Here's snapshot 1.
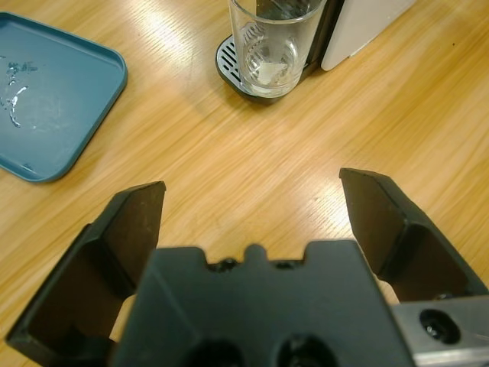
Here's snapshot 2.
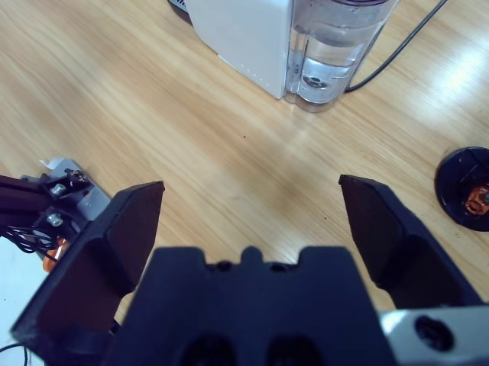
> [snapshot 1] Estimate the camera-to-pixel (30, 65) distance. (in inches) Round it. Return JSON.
{"value_in": 10}
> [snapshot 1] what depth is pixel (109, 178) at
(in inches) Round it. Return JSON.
{"value_in": 9}
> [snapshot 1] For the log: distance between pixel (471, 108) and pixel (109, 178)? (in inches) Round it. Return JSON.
{"value_in": 16}
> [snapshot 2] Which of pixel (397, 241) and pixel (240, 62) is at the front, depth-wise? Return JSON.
{"value": "pixel (397, 241)"}
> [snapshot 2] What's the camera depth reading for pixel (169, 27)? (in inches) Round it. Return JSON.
{"value_in": 15}
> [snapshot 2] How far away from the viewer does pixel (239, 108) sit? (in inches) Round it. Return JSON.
{"value_in": 13}
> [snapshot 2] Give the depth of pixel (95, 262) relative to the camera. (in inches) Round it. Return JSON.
{"value_in": 3}
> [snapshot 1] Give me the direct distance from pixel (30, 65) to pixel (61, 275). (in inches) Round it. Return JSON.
{"value_in": 14}
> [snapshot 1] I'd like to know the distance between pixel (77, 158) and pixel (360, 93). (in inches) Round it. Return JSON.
{"value_in": 13}
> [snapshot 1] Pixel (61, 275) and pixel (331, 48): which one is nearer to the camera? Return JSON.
{"value": "pixel (61, 275)"}
